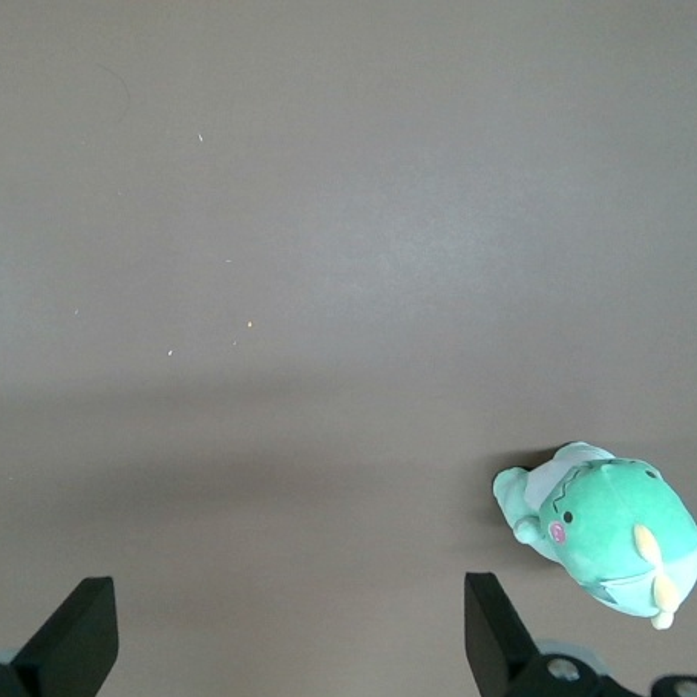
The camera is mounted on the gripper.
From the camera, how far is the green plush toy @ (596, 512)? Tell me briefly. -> The green plush toy @ (596, 512) sits about 41.6 centimeters away.
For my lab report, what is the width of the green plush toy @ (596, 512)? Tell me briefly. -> That'd be about 9.8 centimeters.
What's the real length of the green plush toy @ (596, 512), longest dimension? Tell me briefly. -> That's around 14.7 centimeters.
